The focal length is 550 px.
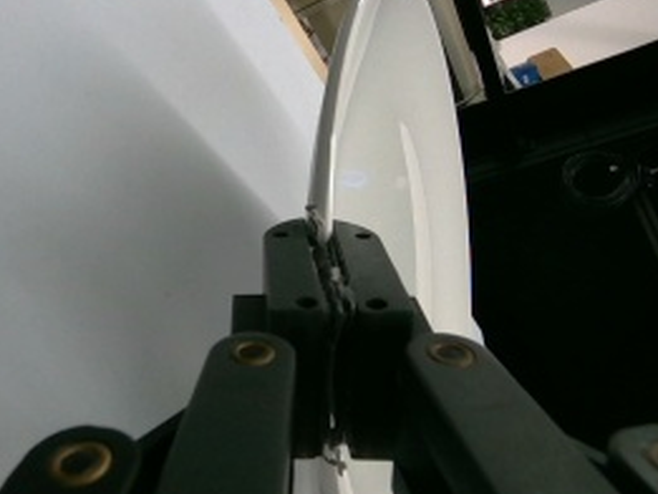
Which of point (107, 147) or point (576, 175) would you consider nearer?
point (107, 147)

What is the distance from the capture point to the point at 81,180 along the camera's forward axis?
0.506 feet

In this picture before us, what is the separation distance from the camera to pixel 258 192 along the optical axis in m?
0.264

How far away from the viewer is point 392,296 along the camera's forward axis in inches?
3.53

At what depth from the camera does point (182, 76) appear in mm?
224

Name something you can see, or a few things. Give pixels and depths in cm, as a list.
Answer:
- plate (381, 117): 22.2 cm

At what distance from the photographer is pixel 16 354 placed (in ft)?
0.397

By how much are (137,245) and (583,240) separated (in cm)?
142.9

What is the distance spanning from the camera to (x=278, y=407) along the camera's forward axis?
0.062m

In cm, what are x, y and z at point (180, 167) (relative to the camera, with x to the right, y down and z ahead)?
(-5.7, -3.0, 20.5)

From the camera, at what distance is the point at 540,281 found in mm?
1464

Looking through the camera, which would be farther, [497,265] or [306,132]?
[497,265]

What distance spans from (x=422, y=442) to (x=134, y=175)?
5.55 inches

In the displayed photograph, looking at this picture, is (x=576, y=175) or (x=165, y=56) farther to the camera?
(x=576, y=175)

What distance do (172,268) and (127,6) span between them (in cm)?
10.2

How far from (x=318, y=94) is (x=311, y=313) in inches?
13.48

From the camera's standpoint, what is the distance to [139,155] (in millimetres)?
183

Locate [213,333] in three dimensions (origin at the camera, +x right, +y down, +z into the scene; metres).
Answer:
(-0.043, 0.032, 0.198)
